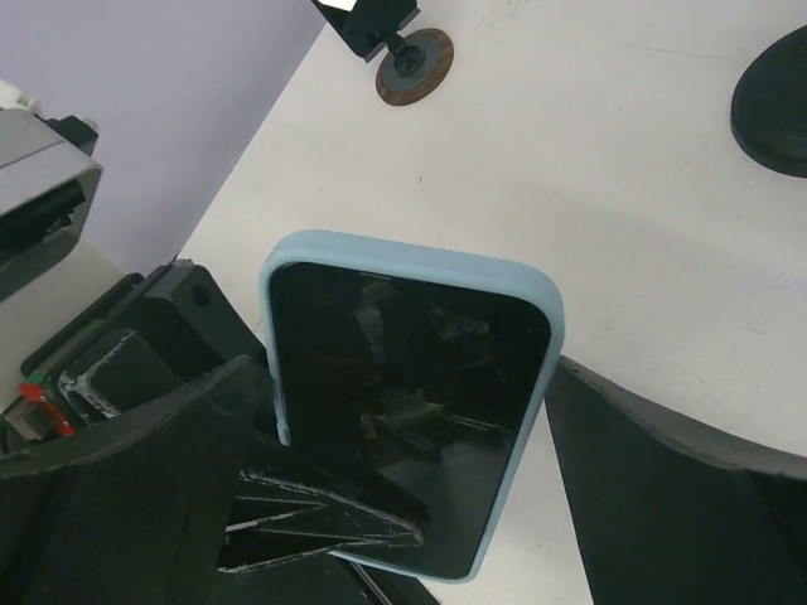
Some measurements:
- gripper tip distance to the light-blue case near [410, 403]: 1.4 cm
